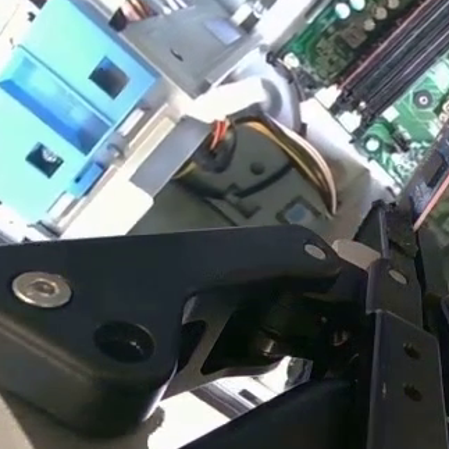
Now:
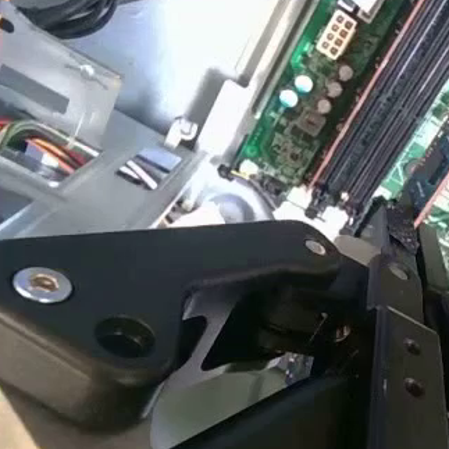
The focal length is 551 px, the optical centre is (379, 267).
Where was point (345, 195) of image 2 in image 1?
[363, 104]
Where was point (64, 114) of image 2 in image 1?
out of view
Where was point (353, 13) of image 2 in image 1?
out of view
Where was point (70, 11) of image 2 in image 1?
out of view
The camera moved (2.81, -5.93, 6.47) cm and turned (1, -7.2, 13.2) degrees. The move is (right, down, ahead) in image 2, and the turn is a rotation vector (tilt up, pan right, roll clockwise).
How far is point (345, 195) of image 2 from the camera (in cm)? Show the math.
Match in image 1: (363, 104)
Lens distortion: small
Corrected for the turn = (363, 104) rotated by (-1, 7.2, -13.2) degrees = (396, 114)
Shift in y = 114 - 195 = -81 px
Pixels from centre = 114 - 267 = -153 px
Depth = (focal length * move down - pixels from centre * move ahead) / shift = (551 * (-5.93) - (-153) * 6.47) / (-81) = (-3267.43 - (-989.91)) / (-81) = -2277.52 / (-81) = 28.1 cm
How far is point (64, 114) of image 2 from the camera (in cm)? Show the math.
Match in image 1: out of view, so can't triangulate
Estimated depth: about 22.1 cm
